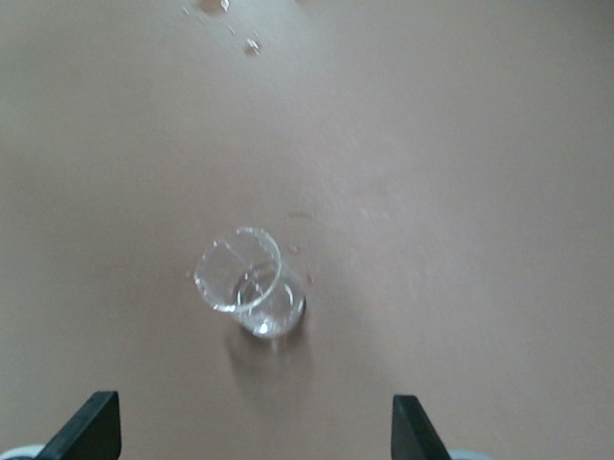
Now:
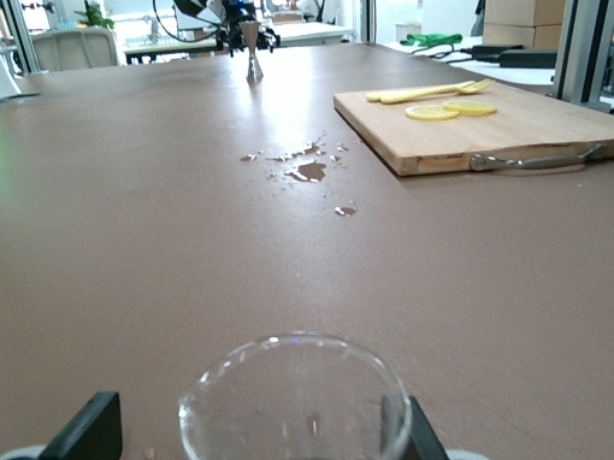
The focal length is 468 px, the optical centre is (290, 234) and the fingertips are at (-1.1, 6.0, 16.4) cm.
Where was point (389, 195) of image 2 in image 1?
[284, 17]
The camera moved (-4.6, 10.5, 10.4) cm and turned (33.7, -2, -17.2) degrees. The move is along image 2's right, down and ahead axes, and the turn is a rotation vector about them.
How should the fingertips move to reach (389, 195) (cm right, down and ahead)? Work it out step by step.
In image 1: (284, 17)
Lens distortion: small
Without the rotation = (284, 17) rotated by (-33.7, 2, 17.2) degrees = (320, 312)
Parallax in y = 312 - 195 = 117 px
Pixels from centre = 312 - 234 = 78 px
Depth = (focal length × move down - pixels from centre × move ahead) / parallax = (468 × 10.5 - 78 × 10.4) / 117 = (4914 - 811.2) / 117 = 4102.8 / 117 = 35.1 cm
Right of the camera = (x - centre x) × depth / focal length = (389 - 290) × 35.1 / 468 = 7.4 cm
Down from the camera = (y - centre y) × depth / focal length = (195 - 234) × 35.1 / 468 = -2.9 cm
Offset = (right, down, depth) - fingertips = (7.4, -2.9, 35.1) - (-1.1, 6.0, 16.4) = (8.5, -8.9, 18.7) cm
Between the fingers? no
